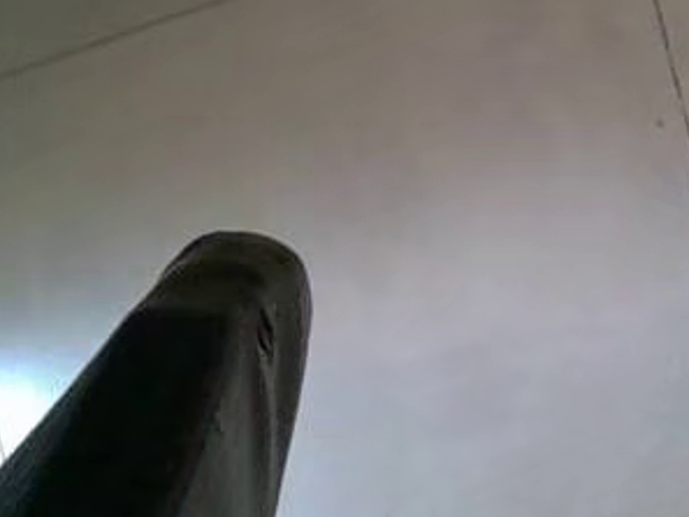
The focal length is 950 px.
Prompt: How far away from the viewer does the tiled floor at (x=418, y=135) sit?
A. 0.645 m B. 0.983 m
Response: A.

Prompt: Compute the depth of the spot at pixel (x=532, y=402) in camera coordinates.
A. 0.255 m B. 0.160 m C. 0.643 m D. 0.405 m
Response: C.

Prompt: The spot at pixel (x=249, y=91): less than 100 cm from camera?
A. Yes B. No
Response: A.

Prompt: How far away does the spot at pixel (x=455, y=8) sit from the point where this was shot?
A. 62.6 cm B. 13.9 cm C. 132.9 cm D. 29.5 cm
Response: A.

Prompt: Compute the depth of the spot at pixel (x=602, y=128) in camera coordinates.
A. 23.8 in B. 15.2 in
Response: A.

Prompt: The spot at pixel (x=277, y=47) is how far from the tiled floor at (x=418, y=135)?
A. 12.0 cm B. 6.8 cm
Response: A.

